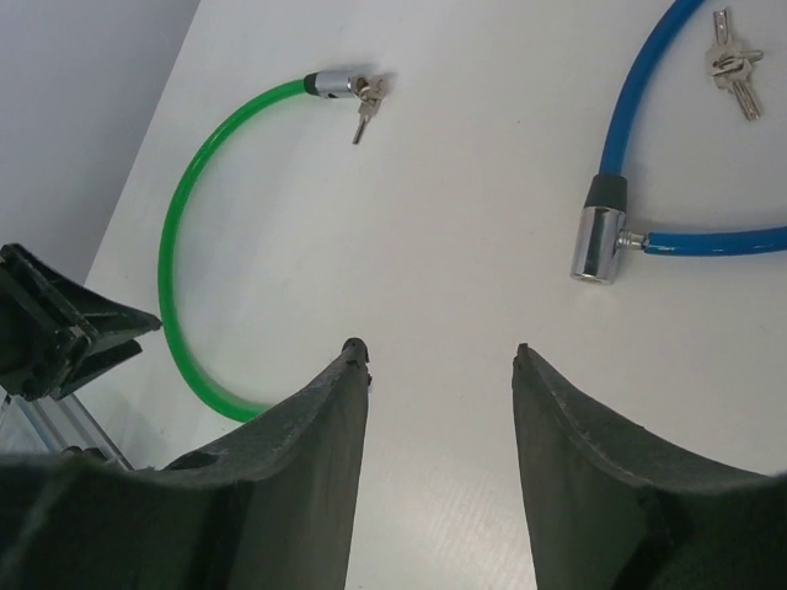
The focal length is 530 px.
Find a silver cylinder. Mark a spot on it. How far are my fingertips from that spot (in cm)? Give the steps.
Where the fingertips would meet: at (441, 355), depth ~ 14.9 cm
Silver cylinder: at (597, 257), depth ~ 28.7 cm
Ahead = object depth - fingertip depth = 28.7 - 14.9 = 13.8 cm
Right of the fingertips ~ 8.3 cm
Down from the fingertips ~ -3.7 cm
Distance = sqrt(ahead**2 + right**2 + down**2) = sqrt(13.8**2 + 8.3**2 + (-3.7)**2) = 16.5 cm
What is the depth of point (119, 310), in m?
0.438
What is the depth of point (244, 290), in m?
0.462
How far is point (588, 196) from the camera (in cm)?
29.9
